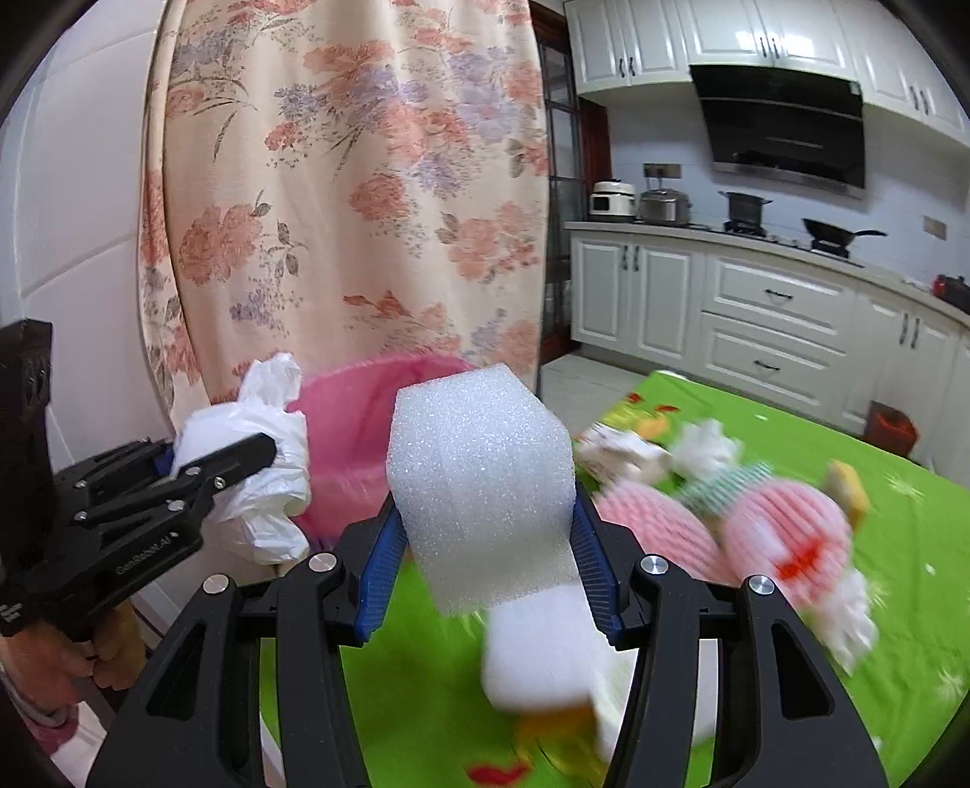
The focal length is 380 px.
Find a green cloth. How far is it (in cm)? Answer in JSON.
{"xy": [422, 712], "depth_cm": 16.1}
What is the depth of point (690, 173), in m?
1.642
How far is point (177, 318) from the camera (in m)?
0.313
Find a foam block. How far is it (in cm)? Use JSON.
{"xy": [479, 460], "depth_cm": 10.5}
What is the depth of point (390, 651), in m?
0.200
